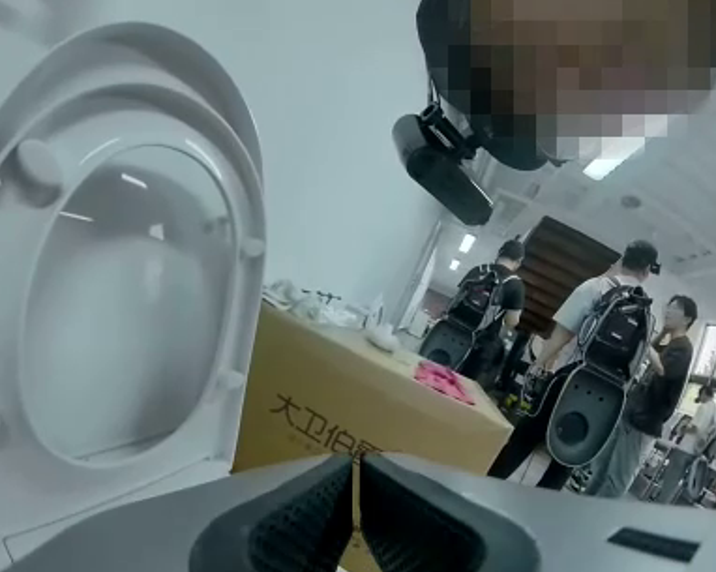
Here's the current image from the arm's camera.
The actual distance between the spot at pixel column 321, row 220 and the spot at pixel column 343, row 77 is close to 0.522 metres.
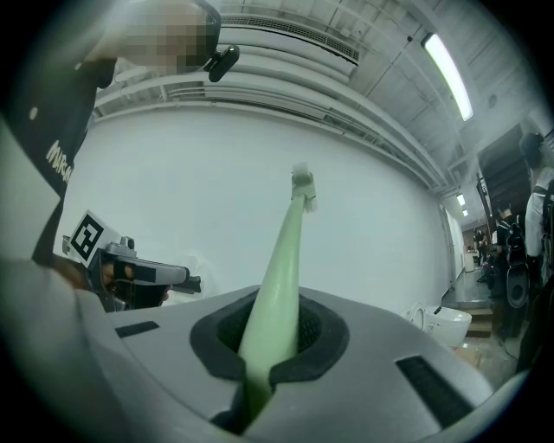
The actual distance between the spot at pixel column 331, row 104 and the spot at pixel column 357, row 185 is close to 0.861 metres.
